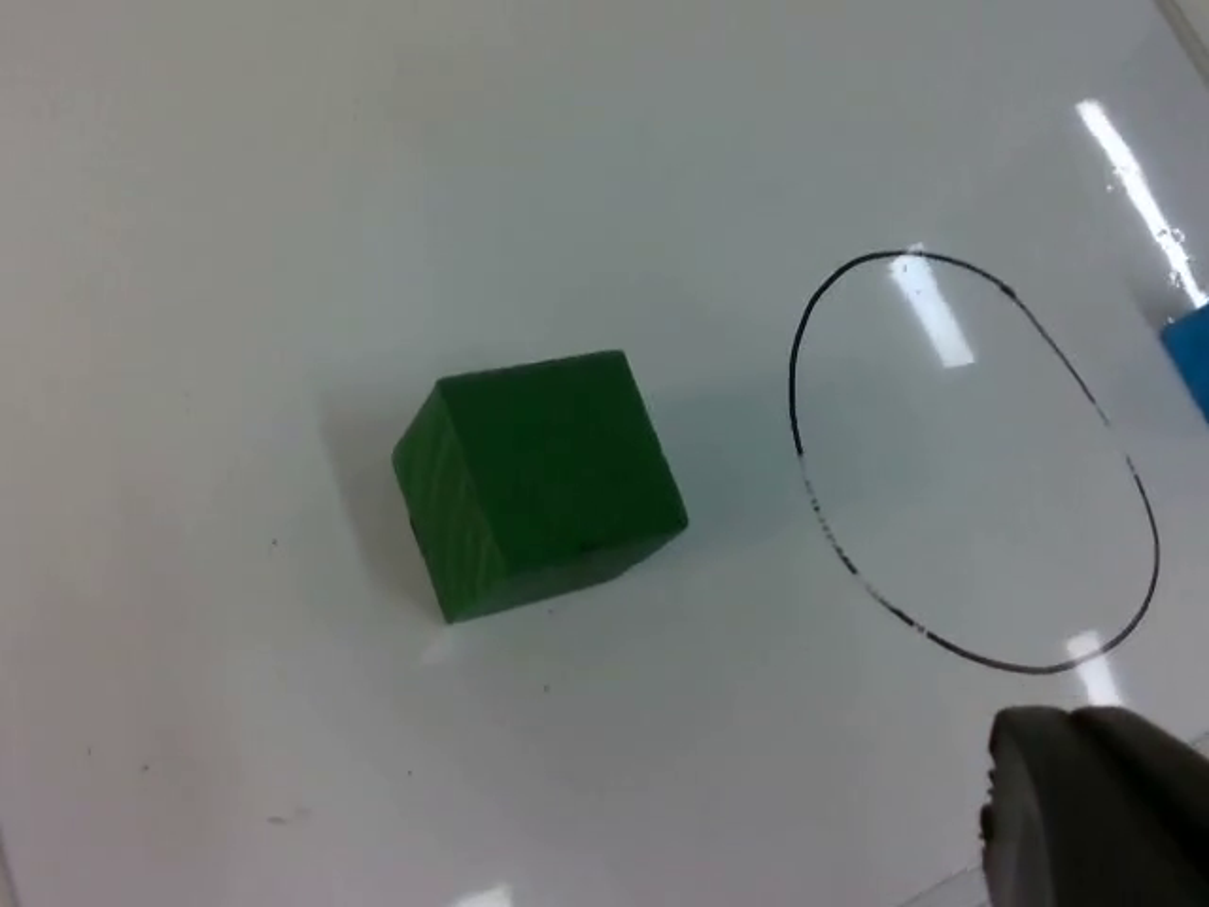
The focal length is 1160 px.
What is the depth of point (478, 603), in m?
0.27
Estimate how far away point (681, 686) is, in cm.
31.4
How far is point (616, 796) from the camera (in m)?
0.29
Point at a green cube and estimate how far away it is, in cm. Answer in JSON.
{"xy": [531, 467], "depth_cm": 26.5}
